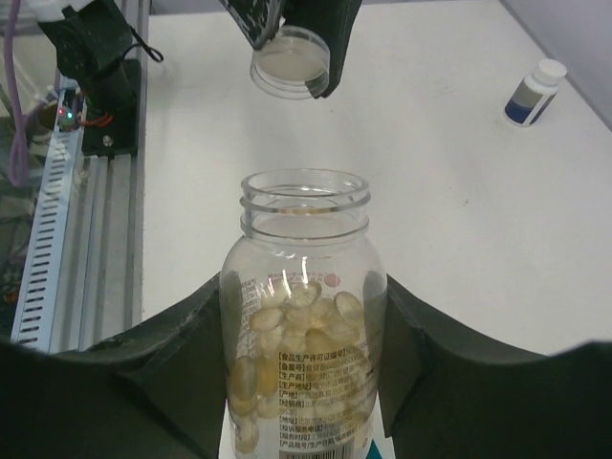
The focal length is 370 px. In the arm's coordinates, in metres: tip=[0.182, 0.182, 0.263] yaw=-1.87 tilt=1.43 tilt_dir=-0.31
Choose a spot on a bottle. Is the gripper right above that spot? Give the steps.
Bottle: pixel (304, 277)
Going straight down, the gripper lands at: (303, 276)
Gap right in the picture: about -0.002 m
Gap up in the picture: about -0.025 m
Picture right, in the arm's axes = (cos(yaw), sin(yaw)) = (cos(-1.87), sin(-1.87)) = (-0.295, -0.956)
Picture up, in the arm's axes = (-sin(yaw), cos(yaw)) = (0.956, -0.295)
Move = gap right * picture right + gap up * picture up = -0.002 * (-0.295, -0.956) + (-0.025) * (0.956, -0.295) = (-0.023, 0.009) m
New position = tip + move = (0.182, 0.182) + (-0.023, 0.009) = (0.159, 0.191) m
Distance to move = sqrt((-0.023)^2 + 0.009^2) = 0.025 m
Lined up (within 0.02 m)? 0.025 >= 0.02, so no
